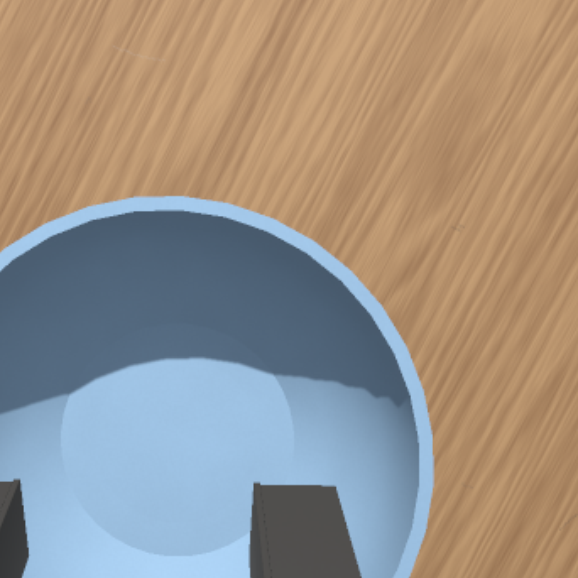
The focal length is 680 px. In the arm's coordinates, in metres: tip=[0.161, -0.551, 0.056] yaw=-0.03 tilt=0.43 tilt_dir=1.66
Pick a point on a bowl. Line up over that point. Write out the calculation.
Bowl: pixel (166, 441)
Going straight down, the gripper lands at: (170, 457)
Offset right in the image ≈ -0.001 m
Offset up in the image ≈ 0.005 m
Image right, in the arm's axes = (cos(yaw), sin(yaw)) = (cos(-0.03), sin(-0.03)) = (1.000, -0.030)
Image up, in the arm's axes = (-sin(yaw), cos(yaw)) = (0.030, 1.000)
Move = offset right * image right + offset up * image up = -0.001 * (1.000, -0.030) + 0.005 * (0.030, 1.000) = (-0.001, 0.005) m
Goal = tip + move = (0.161, -0.551) + (-0.001, 0.005) = (0.160, -0.546) m
Distance to move = sqrt((-0.001)^2 + 0.005^2) = 0.005 m
Lined up to begin with (within 0.02 m)? 0.005 < 0.02, so yes
